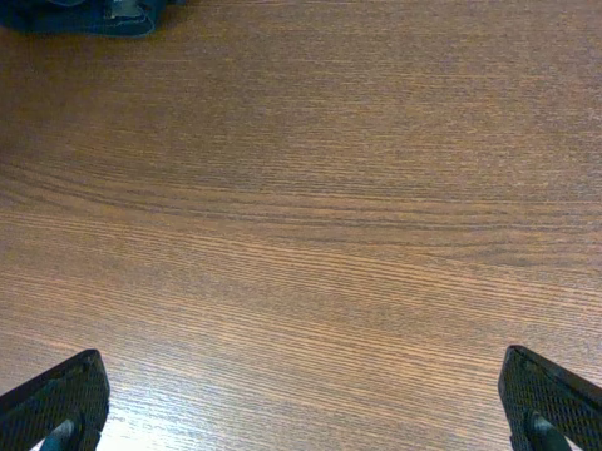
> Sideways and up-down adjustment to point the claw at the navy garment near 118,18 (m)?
0.148 m left / 0.080 m up
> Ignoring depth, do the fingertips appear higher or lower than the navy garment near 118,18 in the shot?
lower
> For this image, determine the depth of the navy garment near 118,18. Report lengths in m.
0.316 m
